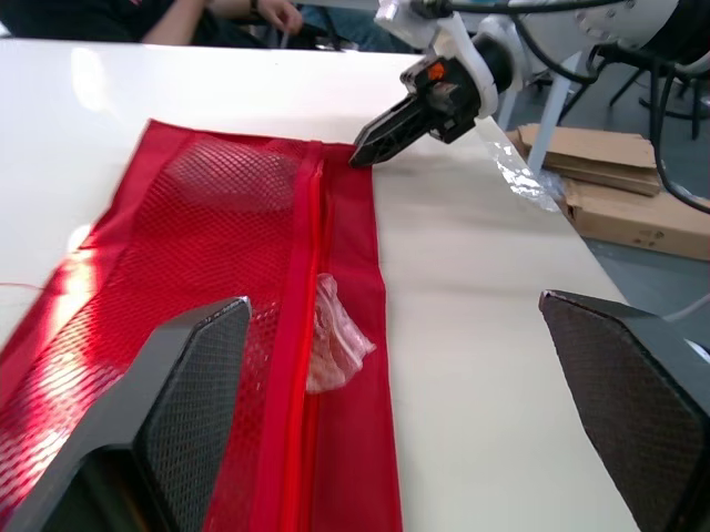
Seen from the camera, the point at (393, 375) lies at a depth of 7.8 inches.
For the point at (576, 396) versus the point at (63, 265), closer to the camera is the point at (576, 396).
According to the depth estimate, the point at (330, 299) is 8.7 inches from the camera.
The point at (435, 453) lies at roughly 6.7 inches from the camera.
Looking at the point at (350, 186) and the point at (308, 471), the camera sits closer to the point at (308, 471).
